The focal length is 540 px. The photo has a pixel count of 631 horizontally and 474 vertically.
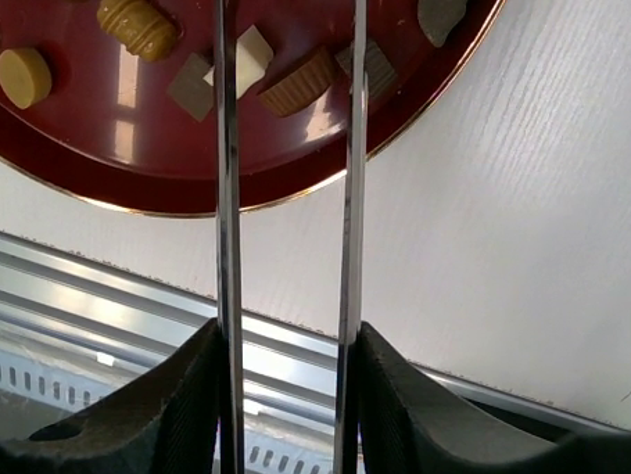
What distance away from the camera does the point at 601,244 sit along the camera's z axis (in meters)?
0.265

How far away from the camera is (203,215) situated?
10.17 inches

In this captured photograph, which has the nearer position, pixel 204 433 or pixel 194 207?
pixel 204 433

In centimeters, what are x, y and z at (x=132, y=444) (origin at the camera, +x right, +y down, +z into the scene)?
(-2.1, 2.4, 6.1)

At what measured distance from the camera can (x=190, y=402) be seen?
9.1 cm

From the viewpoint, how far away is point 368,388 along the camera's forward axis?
107 millimetres

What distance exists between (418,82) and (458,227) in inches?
3.08

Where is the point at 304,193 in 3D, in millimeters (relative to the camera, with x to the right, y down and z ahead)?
(-5, -19, 244)

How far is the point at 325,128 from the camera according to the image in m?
0.253

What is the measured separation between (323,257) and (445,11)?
132mm

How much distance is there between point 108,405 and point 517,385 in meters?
0.278

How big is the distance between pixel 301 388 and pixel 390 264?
0.344 feet

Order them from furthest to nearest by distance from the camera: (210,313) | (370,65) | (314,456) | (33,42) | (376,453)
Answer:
(314,456), (210,313), (33,42), (370,65), (376,453)

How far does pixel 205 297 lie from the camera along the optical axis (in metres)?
0.314

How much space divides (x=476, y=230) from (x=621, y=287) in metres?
0.079

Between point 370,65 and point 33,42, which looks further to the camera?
point 33,42

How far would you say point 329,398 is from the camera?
13.13 inches

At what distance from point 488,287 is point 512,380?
0.212 ft

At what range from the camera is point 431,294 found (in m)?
0.291

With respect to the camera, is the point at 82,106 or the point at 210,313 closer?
the point at 82,106

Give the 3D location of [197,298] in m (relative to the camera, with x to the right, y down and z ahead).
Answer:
(-0.069, 0.036, 0.315)

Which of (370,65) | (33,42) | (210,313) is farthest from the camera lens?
(210,313)

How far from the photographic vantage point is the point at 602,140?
243mm
